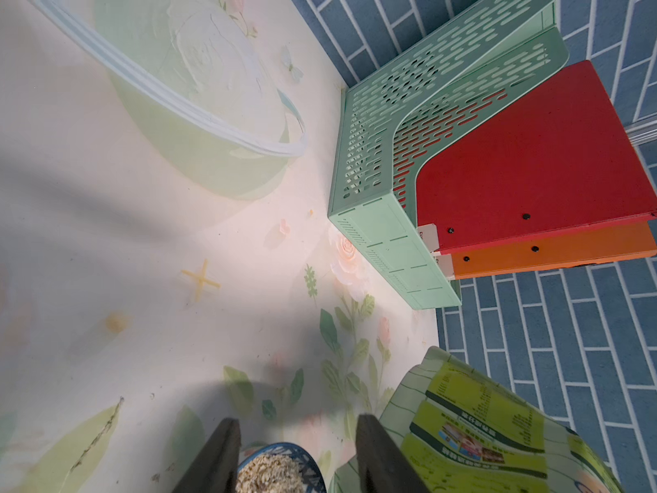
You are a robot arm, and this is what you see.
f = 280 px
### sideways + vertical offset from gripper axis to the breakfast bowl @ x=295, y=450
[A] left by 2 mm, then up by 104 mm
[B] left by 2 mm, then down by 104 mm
B

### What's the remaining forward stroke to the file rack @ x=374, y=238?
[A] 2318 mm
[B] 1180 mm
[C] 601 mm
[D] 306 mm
D

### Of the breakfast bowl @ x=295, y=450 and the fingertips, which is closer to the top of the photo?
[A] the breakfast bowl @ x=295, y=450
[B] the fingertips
B

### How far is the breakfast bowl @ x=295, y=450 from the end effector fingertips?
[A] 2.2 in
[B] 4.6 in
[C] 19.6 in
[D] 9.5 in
B

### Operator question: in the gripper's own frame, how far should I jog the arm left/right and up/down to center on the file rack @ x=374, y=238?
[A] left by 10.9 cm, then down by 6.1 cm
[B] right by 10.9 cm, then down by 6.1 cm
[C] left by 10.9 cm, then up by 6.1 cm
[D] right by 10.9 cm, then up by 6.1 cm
B

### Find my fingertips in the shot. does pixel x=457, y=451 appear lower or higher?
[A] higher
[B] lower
B

